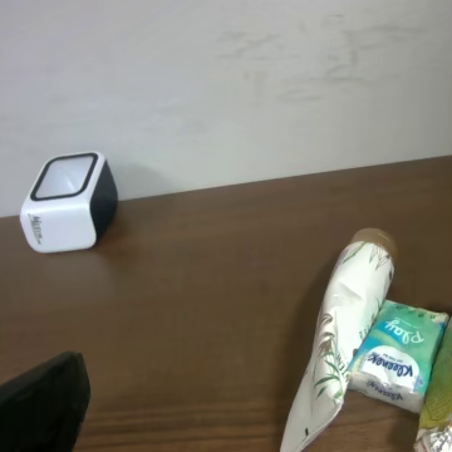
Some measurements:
(1) What's the actual width across the teal packet in cm? Digits only.
Solution: 4.5
(2) What is the distance between the camera and the teal packet in cm? Digits only.
Solution: 26.7
